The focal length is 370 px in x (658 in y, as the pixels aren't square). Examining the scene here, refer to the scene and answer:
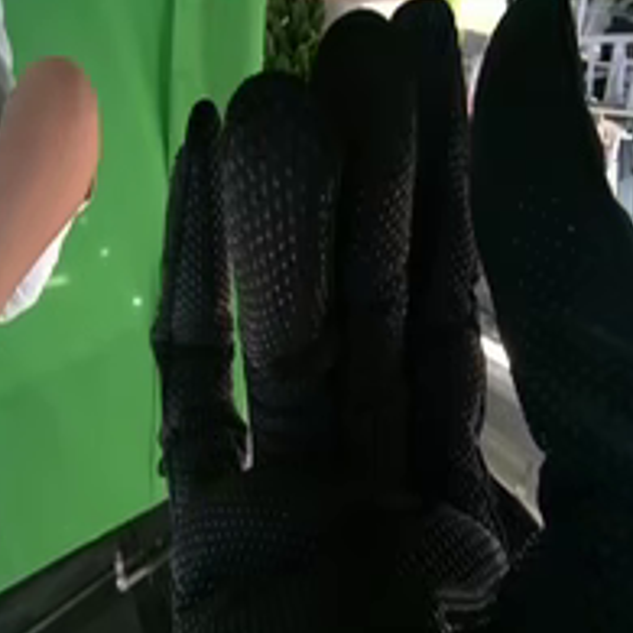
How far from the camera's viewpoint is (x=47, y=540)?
1251mm

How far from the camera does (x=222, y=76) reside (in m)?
1.30

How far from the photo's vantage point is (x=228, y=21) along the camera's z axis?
1.27 meters

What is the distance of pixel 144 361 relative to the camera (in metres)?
1.41

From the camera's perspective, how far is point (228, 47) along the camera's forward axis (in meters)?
1.28
